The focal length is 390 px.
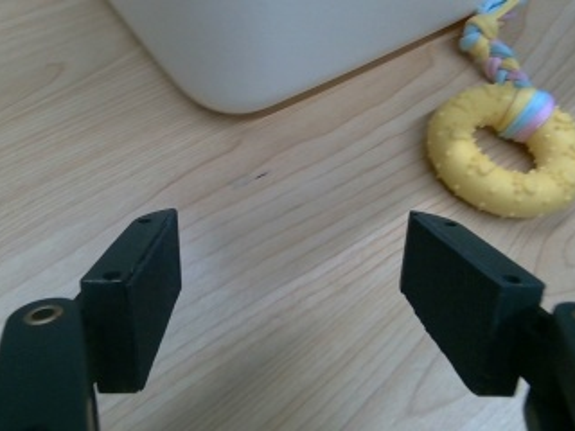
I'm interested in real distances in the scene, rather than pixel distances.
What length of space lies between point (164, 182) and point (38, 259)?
2.29 inches

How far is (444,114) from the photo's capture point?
0.599ft

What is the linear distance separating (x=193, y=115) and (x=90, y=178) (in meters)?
0.057

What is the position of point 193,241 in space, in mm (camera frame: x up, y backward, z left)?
(-11, -156, 39)

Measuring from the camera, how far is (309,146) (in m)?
0.188

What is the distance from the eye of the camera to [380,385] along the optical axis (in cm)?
14.0

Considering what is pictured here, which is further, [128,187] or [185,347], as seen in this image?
[128,187]

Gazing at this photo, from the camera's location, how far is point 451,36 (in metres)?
0.243

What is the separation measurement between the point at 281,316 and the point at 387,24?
0.464 feet

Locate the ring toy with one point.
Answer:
(511, 149)

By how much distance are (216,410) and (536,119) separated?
185 millimetres

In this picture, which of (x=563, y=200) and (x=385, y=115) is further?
(x=385, y=115)

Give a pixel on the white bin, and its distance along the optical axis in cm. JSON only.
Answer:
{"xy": [279, 45], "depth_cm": 15.4}

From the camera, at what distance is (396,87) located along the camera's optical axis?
21.6 cm

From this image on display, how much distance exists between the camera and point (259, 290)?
0.150 m

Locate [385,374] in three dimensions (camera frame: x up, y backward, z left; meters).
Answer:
(-0.057, -0.142, -0.035)

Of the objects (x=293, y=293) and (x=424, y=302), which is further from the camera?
(x=293, y=293)

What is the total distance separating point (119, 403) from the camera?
0.409ft

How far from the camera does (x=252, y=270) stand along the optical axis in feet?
0.505
